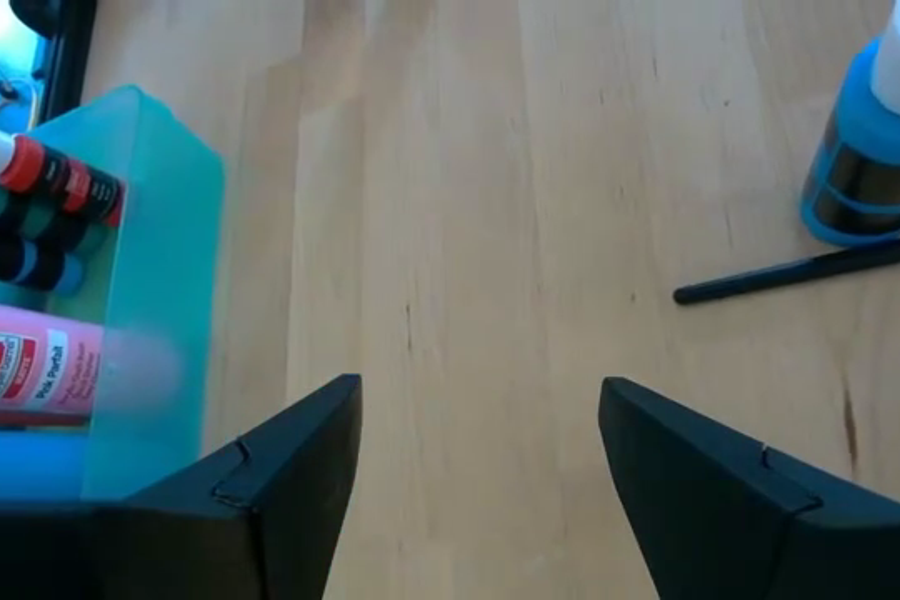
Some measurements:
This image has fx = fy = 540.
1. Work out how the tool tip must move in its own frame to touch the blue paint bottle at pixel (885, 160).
Right: 104 millimeters, up: 44 millimeters, forward: 42 millimeters.
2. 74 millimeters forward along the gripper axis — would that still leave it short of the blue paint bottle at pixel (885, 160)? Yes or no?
No.
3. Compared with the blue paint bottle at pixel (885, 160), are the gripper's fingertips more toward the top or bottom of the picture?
Bottom.
